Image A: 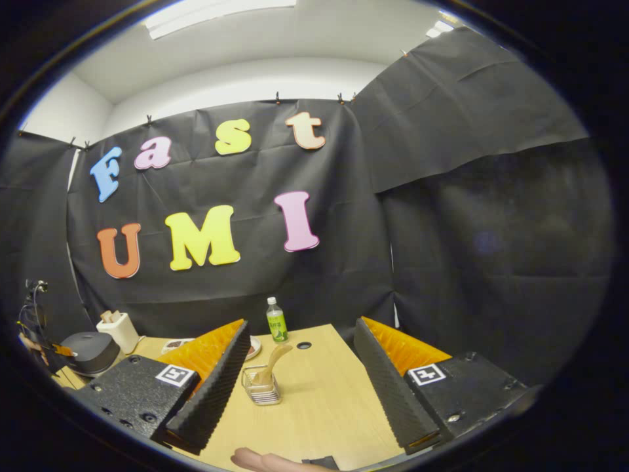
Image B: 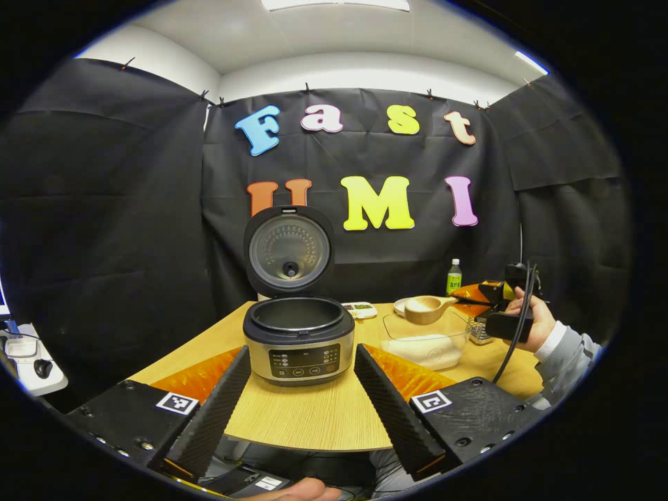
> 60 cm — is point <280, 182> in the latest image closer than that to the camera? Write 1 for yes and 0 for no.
0
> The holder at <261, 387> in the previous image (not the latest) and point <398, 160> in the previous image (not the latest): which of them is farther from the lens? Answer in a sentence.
Of the two, the holder at <261, 387> in the previous image (not the latest) and point <398, 160> in the previous image (not the latest), the farther is point <398, 160> in the previous image (not the latest).
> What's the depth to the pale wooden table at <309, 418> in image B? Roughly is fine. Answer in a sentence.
The pale wooden table at <309, 418> in image B has a depth from the camera of 26 cm.
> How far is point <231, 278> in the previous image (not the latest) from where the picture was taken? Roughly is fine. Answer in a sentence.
Looking through the camera, point <231, 278> in the previous image (not the latest) is about 86 cm away.
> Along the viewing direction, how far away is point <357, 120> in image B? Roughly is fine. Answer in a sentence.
The camera depth at point <357, 120> in image B is 99 cm.
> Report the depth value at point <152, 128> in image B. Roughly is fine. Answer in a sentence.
Seen from the camera, point <152, 128> in image B lies at a depth of 61 cm.
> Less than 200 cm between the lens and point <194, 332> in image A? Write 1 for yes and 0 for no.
1
